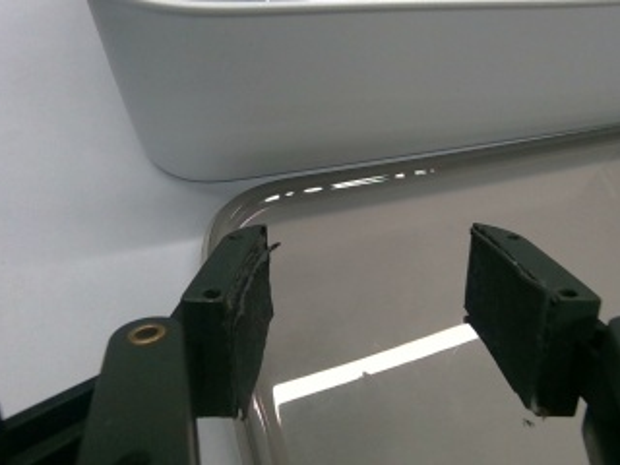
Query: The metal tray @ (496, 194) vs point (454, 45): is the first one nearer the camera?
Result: No
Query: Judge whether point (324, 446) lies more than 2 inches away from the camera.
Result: Yes
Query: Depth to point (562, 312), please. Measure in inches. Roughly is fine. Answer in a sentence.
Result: The camera is 3 inches from point (562, 312).
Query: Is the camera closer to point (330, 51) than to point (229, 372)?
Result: No
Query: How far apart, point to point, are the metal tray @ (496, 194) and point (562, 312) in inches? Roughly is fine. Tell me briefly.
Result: Just about 5 inches.
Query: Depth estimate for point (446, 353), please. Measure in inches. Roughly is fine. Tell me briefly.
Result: Close to 6 inches.
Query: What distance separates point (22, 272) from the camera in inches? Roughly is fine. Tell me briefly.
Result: 6 inches, roughly.
